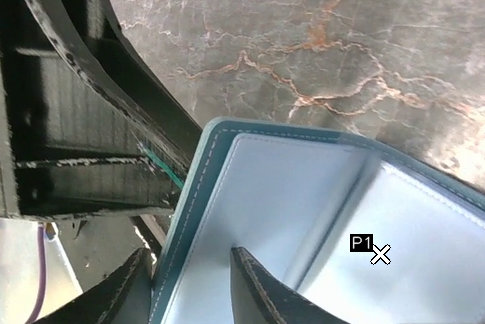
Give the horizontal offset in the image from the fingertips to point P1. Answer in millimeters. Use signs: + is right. 70
